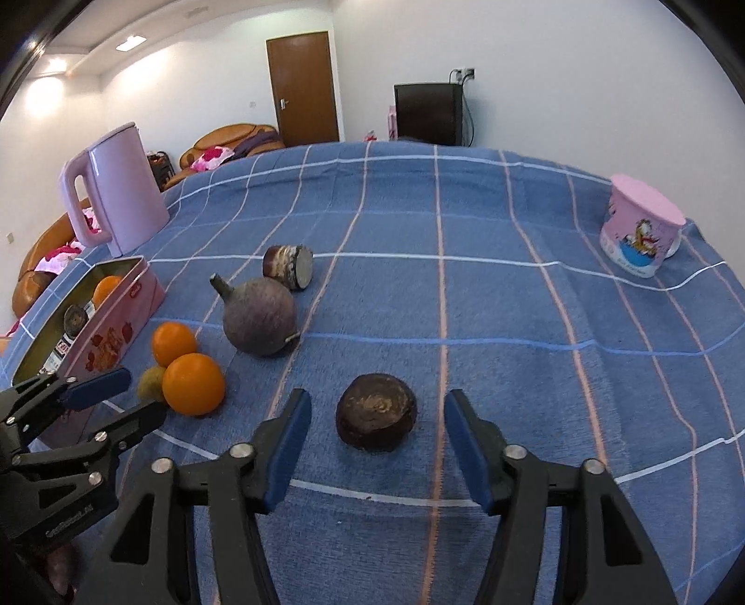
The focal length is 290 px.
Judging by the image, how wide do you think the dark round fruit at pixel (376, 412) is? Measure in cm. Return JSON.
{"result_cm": 3.5}
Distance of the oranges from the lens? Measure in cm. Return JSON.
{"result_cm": 12.5}
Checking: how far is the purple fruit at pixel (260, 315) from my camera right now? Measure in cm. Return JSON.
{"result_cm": 14.6}
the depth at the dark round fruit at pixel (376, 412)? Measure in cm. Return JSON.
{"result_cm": 11.6}
